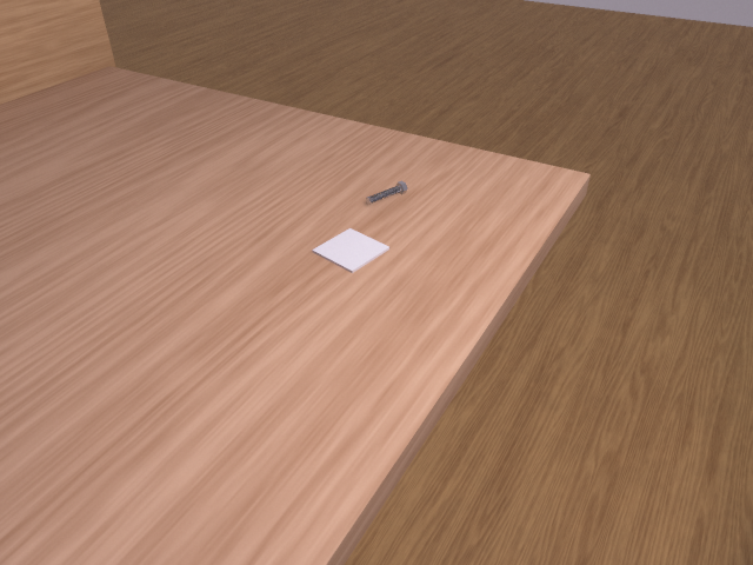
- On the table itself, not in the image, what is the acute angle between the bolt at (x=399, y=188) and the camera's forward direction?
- approximately 52°
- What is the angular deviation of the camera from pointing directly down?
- approximately 53°
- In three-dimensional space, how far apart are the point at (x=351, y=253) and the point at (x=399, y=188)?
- approximately 13 cm
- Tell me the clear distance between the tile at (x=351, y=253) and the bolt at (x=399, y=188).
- approximately 5 cm
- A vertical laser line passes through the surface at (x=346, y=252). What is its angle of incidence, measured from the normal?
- approximately 0°
